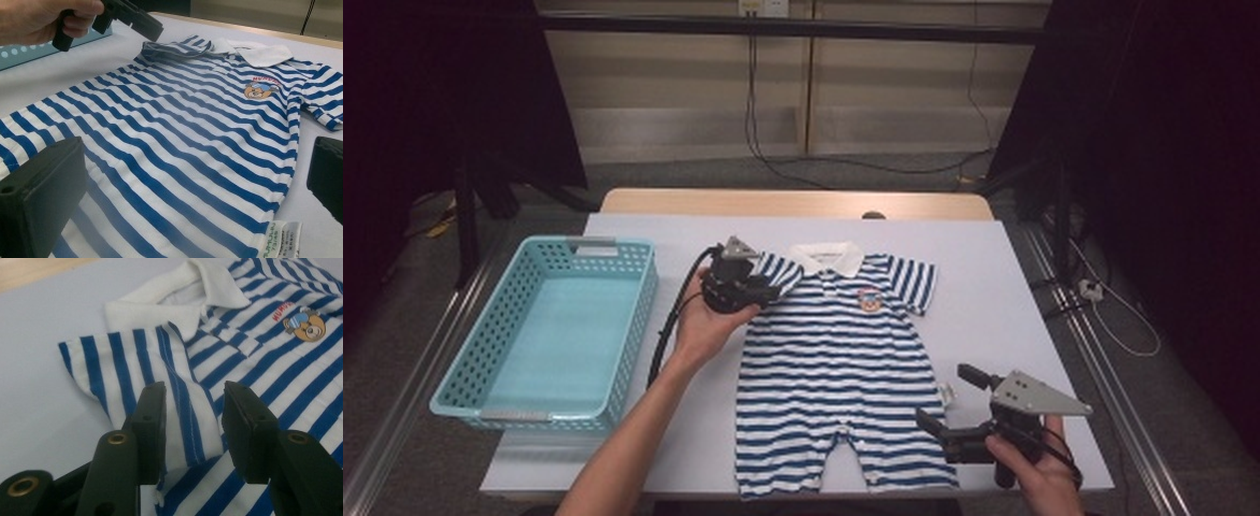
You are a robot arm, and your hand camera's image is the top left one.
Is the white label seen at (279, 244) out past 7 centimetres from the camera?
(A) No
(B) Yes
B
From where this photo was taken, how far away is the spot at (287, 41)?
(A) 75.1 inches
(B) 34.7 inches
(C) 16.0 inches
C
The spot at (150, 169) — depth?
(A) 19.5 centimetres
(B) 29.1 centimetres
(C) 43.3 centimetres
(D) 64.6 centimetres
A
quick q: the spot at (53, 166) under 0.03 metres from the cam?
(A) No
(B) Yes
A
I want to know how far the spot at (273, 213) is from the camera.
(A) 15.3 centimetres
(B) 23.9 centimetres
A
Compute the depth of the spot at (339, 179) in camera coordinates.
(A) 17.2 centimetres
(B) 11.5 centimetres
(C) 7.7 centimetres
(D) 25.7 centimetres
C
